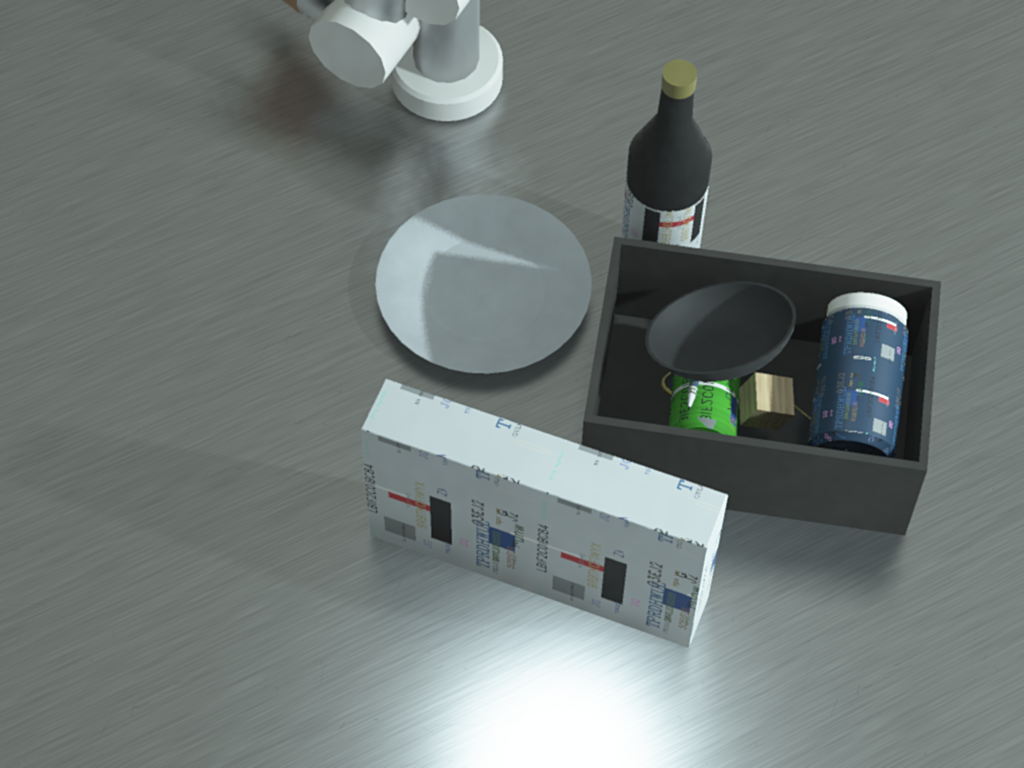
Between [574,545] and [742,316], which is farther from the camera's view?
[742,316]

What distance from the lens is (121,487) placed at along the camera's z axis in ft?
6.781

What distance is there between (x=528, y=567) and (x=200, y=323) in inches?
16.70

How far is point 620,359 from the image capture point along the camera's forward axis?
2142mm

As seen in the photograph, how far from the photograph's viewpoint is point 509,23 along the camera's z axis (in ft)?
7.748

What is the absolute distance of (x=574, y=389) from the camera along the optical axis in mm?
2127

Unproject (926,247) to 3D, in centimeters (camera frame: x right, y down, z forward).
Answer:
(40.7, -13.4, 221.7)

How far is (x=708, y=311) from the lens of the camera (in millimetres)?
2068

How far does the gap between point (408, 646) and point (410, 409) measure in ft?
0.756

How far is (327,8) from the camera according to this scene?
2.193m

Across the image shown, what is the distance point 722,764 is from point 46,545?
0.635m

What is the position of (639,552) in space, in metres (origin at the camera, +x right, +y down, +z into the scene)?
(0.106, 0.140, 1.875)

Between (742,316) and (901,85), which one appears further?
(901,85)

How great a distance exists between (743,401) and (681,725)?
0.993 feet

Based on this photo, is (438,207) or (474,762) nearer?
(474,762)

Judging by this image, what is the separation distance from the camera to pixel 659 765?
1931mm

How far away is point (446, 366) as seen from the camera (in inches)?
83.38
